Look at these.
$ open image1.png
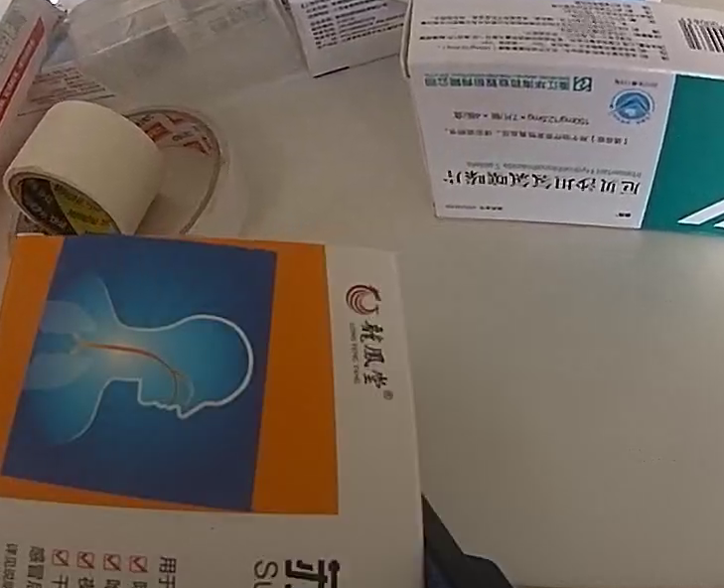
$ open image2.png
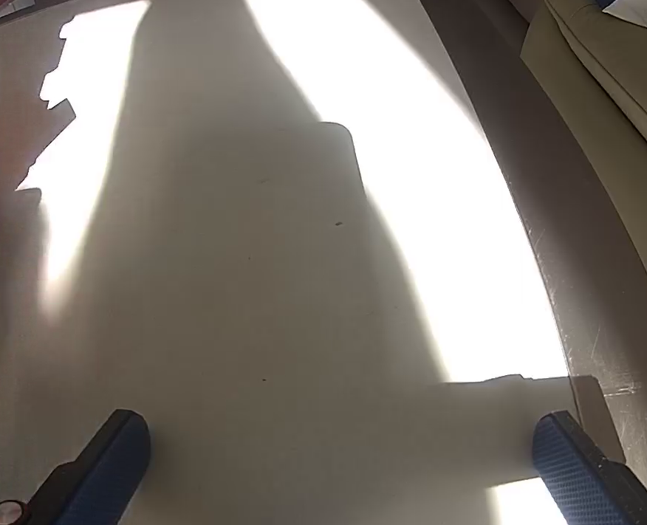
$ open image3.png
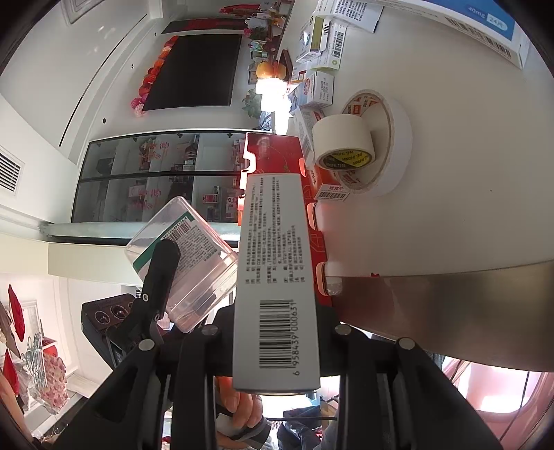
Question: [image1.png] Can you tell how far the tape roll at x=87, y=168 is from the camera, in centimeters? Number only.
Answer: 16.8

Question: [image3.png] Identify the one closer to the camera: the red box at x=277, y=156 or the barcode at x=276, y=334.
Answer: barcode

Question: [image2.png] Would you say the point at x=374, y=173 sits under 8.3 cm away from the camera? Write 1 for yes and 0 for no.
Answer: 0

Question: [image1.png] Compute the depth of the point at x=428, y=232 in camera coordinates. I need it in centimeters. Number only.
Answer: 18.8

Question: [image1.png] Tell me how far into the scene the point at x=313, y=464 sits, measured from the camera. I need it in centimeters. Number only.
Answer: 10.2

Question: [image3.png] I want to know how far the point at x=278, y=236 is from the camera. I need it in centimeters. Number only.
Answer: 9.7

